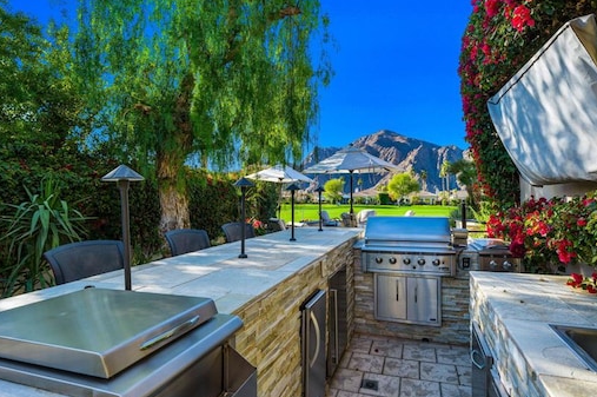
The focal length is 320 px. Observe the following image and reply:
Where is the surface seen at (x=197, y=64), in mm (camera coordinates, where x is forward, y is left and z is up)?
(4790, 1449, 1956)

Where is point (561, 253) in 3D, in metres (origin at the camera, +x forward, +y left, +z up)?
(2.03, -1.77, -0.37)

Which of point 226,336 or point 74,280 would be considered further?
point 74,280

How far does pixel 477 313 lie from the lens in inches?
99.5

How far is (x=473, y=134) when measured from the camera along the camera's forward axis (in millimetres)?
4325

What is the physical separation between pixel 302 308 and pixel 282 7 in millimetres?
4762

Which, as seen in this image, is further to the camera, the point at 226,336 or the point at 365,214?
the point at 365,214

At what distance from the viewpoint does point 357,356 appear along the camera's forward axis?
156 inches

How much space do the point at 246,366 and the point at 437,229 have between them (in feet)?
11.9

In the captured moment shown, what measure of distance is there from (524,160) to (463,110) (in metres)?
2.12

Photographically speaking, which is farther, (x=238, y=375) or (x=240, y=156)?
(x=240, y=156)

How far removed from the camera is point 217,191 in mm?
8645

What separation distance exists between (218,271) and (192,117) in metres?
3.20

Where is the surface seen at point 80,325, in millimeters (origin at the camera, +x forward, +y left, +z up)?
(1205, 761, -449)

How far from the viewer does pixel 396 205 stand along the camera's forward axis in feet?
126

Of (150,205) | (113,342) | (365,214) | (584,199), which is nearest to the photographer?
(113,342)

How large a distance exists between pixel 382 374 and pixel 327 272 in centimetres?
137

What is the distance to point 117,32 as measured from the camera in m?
4.73

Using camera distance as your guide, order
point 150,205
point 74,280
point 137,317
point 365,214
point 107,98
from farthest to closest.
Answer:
point 365,214, point 150,205, point 107,98, point 74,280, point 137,317

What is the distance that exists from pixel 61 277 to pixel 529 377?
2951 mm

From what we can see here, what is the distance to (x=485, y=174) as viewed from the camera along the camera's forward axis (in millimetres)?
4296

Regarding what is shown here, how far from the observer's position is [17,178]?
14.8 ft

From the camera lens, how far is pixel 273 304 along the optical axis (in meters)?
2.10
